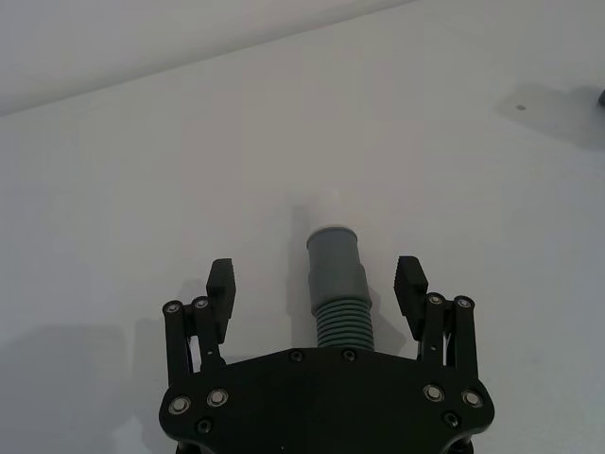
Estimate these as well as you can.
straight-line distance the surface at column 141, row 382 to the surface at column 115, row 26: 28.1 cm
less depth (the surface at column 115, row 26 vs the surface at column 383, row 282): the surface at column 383, row 282
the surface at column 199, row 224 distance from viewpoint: 23.9 cm
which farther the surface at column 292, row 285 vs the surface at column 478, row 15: the surface at column 478, row 15
